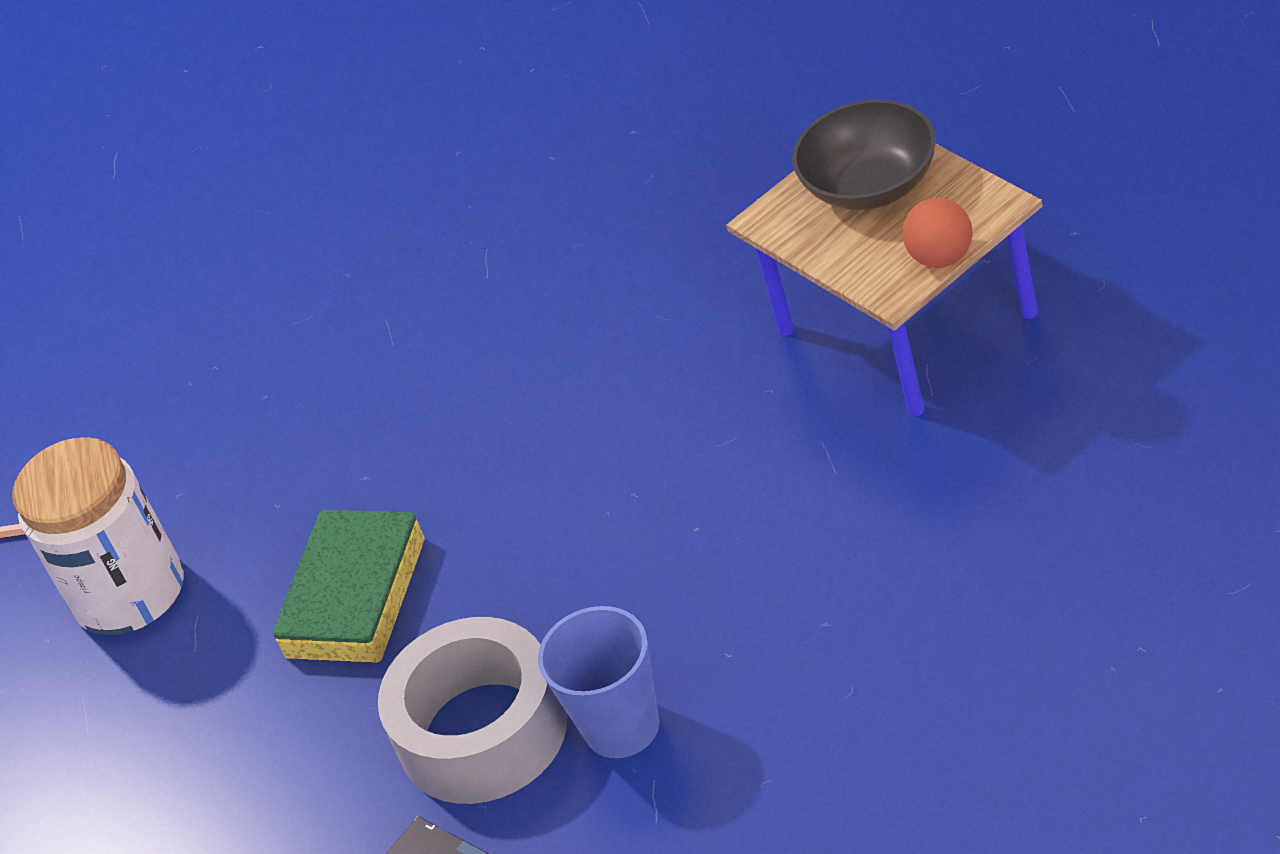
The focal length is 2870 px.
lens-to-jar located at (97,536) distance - 188 cm
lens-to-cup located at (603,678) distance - 180 cm
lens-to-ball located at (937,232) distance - 182 cm
